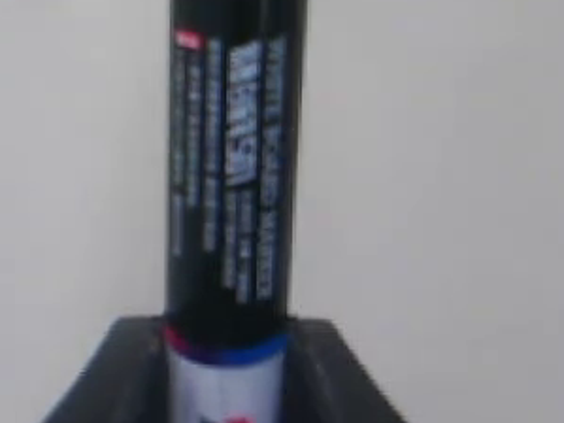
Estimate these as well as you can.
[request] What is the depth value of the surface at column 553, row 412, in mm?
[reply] 173 millimeters.
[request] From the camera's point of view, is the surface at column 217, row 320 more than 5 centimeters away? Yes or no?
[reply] Yes.
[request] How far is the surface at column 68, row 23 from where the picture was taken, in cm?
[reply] 15.6 centimeters.
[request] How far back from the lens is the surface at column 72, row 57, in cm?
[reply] 15.8 centimeters.
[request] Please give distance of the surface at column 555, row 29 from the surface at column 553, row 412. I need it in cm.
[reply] 7.0 centimeters.
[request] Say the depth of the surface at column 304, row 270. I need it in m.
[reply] 0.169 meters.
